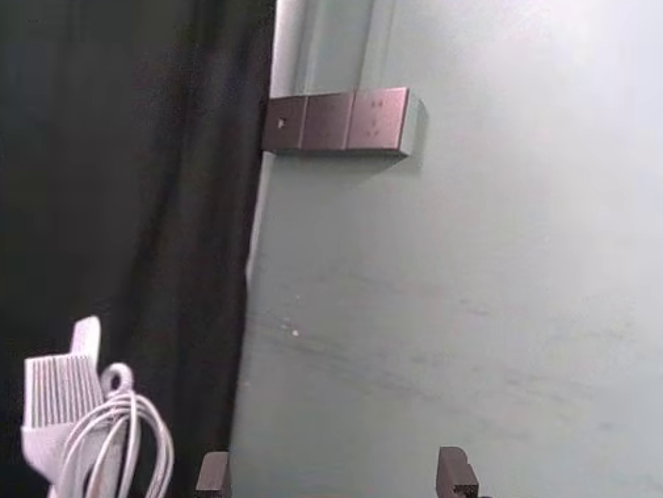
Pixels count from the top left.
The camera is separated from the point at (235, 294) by 0.888 m.
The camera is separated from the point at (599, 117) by 0.623 m.
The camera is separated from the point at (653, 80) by 0.596 m.
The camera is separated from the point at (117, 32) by 0.752 m.
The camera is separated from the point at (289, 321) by 0.863 m.
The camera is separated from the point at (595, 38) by 0.634 m.
